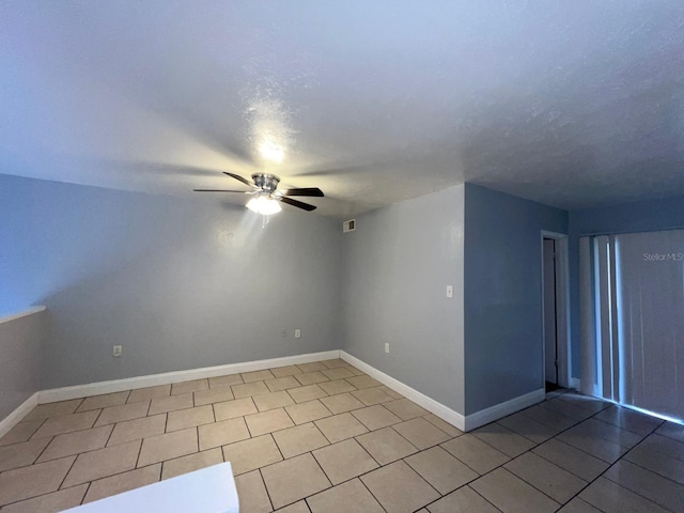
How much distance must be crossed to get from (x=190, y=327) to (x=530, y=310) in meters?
4.21

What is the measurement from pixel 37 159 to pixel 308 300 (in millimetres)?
3316

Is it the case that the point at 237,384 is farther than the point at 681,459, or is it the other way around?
the point at 237,384

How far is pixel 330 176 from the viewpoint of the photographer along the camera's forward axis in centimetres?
263

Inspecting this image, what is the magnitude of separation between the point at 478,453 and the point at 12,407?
413 cm

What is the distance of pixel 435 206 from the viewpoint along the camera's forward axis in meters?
3.01

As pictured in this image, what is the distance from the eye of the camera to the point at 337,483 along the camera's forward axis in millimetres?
1894

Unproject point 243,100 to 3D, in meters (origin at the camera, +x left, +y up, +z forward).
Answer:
(0.54, 0.84, 1.48)

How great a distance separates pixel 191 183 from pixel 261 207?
3.15 feet

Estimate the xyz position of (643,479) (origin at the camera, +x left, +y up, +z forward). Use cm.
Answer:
(-223, -165, 202)

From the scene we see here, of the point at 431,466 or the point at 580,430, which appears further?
the point at 580,430

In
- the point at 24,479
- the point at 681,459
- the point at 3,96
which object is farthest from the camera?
the point at 681,459

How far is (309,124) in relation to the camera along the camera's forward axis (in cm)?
169

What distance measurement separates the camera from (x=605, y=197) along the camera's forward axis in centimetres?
306

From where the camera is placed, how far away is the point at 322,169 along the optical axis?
245 cm

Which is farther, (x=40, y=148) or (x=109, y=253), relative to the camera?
(x=109, y=253)

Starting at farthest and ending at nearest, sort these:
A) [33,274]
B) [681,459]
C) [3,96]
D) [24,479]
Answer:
[33,274], [681,459], [24,479], [3,96]

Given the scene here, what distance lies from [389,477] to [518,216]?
9.52ft

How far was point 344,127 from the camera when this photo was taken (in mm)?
1721

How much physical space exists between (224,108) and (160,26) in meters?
0.51

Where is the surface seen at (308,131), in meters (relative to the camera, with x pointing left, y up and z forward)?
(0.22, 0.81, 1.79)

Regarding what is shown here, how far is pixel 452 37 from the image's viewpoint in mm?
1059

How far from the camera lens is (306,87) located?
1.36m
